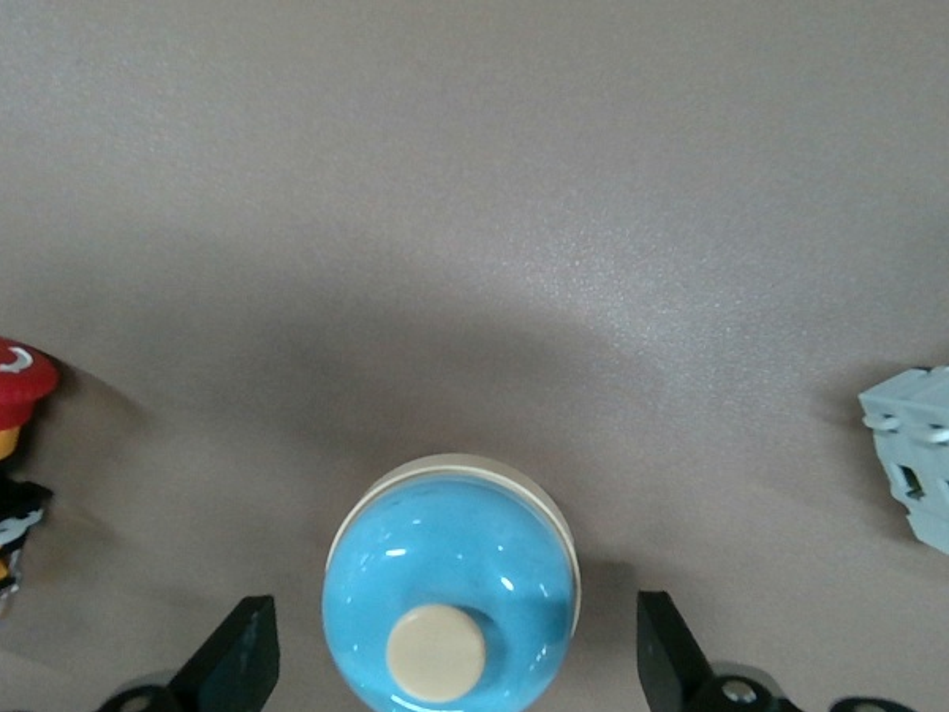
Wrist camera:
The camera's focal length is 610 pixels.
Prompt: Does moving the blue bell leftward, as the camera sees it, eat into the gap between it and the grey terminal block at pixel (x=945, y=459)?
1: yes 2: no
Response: 2

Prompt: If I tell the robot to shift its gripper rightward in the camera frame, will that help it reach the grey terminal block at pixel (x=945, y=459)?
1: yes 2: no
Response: 1

